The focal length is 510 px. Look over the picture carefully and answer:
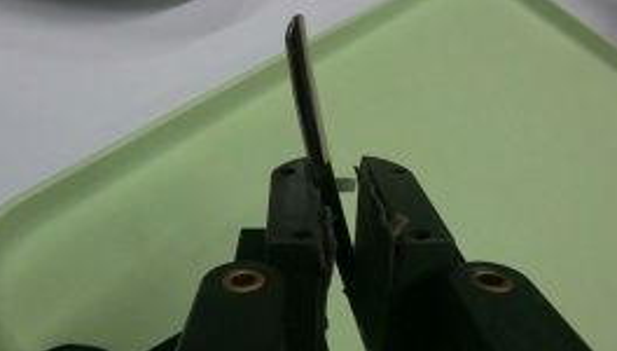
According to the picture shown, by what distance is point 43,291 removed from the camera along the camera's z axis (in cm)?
15.7

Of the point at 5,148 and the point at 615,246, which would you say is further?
the point at 615,246

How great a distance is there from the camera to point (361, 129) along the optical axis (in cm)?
24.4

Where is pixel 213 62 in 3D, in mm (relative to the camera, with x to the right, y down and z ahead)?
(-46, -55, 245)

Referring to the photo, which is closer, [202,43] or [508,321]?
[508,321]

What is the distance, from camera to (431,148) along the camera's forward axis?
25.1 cm

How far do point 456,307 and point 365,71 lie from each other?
0.21 meters

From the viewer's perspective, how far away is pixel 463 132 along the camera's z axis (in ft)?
0.87

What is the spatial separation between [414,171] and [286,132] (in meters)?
0.06

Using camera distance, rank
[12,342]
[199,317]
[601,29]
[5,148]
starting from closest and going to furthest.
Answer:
1. [199,317]
2. [12,342]
3. [5,148]
4. [601,29]

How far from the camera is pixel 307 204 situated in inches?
3.53

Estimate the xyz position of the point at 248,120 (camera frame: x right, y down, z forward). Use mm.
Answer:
(-27, -24, 225)

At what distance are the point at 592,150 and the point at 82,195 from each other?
26.8cm

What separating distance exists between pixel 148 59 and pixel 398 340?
19.2 centimetres

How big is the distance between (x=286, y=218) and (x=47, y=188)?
116 millimetres

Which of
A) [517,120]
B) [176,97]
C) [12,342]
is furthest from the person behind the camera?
[517,120]

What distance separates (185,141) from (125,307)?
0.07 meters

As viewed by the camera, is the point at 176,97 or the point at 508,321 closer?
the point at 508,321

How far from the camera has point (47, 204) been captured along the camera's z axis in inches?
6.60

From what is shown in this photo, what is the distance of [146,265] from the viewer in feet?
0.56

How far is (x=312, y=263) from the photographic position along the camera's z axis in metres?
0.08

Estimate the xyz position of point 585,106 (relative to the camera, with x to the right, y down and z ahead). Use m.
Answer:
(0.169, -0.042, 0.317)

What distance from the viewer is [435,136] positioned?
0.845ft
